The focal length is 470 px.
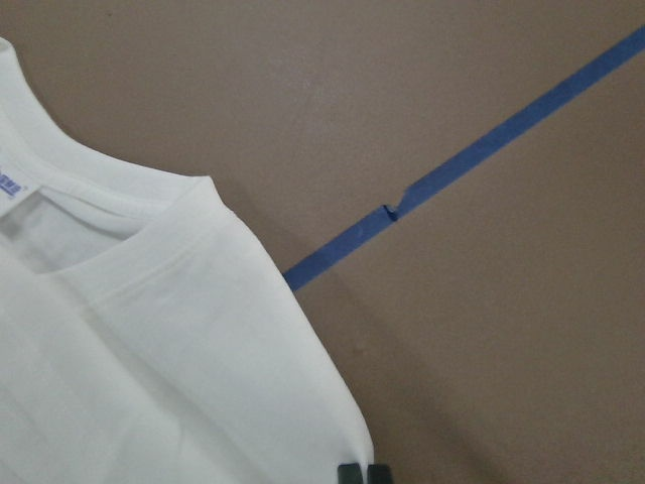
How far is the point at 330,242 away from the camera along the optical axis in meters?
0.207

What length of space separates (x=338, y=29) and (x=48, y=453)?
0.234 meters

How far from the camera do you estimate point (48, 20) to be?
0.852 feet

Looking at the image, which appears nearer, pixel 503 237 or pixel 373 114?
pixel 503 237

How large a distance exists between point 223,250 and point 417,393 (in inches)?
3.86

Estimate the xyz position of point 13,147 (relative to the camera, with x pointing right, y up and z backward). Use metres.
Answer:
(-0.157, 0.047, -0.235)

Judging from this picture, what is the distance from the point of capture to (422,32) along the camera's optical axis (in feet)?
0.775

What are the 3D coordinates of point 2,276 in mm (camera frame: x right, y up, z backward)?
(-143, -16, -207)

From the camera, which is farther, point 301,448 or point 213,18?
point 213,18

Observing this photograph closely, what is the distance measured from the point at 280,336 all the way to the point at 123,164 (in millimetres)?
116

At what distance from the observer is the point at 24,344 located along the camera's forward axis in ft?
0.647

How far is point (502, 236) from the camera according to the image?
0.654ft

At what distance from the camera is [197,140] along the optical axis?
0.750 ft

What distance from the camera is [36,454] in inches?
7.33

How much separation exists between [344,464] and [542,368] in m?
0.085

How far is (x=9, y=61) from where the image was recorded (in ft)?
0.833

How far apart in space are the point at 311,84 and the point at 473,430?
172mm

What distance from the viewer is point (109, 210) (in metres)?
0.215

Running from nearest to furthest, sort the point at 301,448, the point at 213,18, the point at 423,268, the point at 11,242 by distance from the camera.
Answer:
1. the point at 301,448
2. the point at 423,268
3. the point at 11,242
4. the point at 213,18

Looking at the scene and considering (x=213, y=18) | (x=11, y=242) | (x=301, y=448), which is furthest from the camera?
(x=213, y=18)

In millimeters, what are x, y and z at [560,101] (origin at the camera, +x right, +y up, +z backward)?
(111, 65, -219)

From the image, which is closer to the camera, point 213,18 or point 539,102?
point 539,102

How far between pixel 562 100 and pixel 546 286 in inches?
3.61
